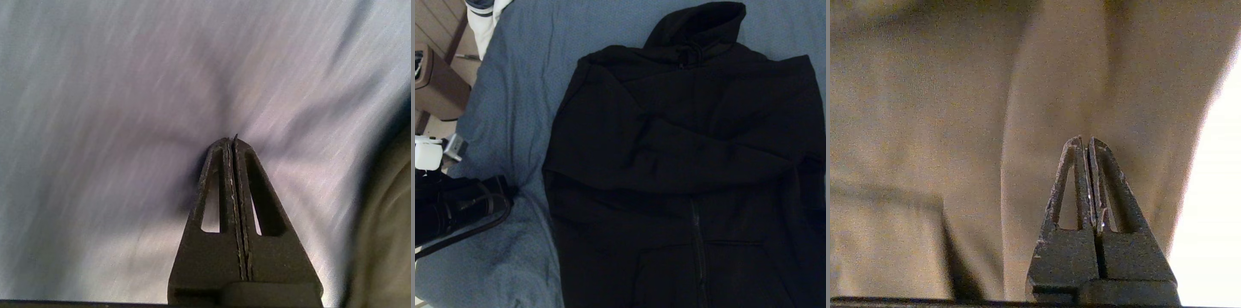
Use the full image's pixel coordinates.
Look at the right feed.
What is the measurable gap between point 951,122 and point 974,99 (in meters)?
0.024

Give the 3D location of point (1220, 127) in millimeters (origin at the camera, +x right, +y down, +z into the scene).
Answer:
(96, -14, 134)

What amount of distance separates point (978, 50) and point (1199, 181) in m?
0.143

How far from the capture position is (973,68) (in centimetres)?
16.6

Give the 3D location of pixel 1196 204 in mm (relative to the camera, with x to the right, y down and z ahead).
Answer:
(91, 29, 148)

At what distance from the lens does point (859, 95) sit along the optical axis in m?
0.196

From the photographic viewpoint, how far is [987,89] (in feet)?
0.553

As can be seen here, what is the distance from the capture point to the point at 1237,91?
127mm

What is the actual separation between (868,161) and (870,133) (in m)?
0.023

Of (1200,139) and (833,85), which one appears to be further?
(833,85)

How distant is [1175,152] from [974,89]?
122 mm

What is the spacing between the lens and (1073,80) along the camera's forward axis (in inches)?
5.88

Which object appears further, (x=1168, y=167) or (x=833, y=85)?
(x=833, y=85)

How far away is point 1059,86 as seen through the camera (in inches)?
5.99

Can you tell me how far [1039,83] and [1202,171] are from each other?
0.335 feet

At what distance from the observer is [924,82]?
17.9 centimetres

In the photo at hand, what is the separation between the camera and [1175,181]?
14.4cm

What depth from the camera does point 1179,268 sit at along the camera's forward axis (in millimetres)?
160

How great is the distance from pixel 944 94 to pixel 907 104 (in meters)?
0.030

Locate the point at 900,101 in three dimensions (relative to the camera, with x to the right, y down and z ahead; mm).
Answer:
(-88, -34, 190)
